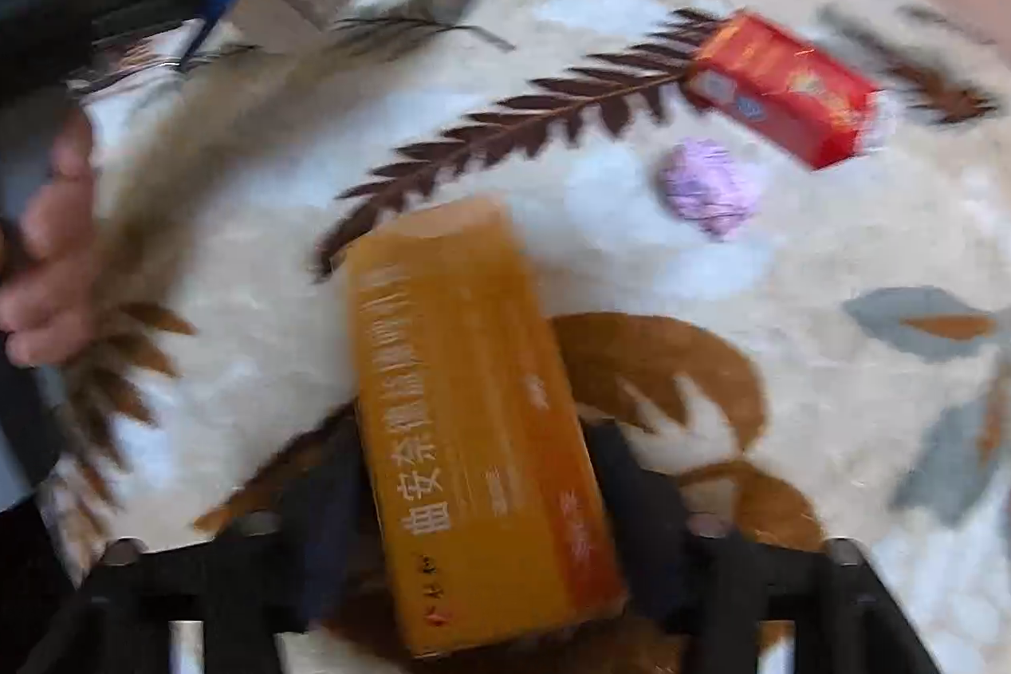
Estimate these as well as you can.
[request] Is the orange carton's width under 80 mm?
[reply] Yes
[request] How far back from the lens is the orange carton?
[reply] 101 mm
